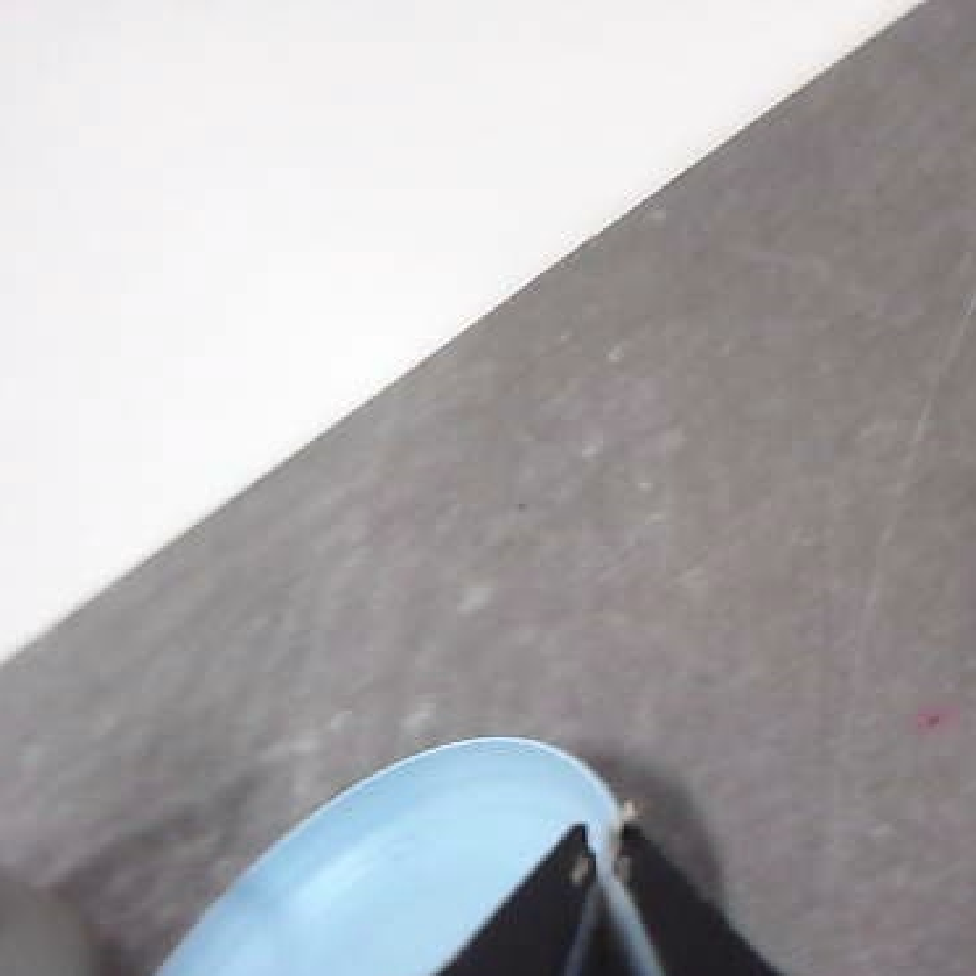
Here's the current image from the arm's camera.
How do I reposition the tool tip sideways and up or down so it's aimed at the blue plate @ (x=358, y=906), in centimeters? Format: JSON Count right and down as positive.
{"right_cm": -7.8, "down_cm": 14.7}

Determine the axial distance between the fingertips and the blue plate. Answer in centimeters. Format: JSON
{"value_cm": 20.4}

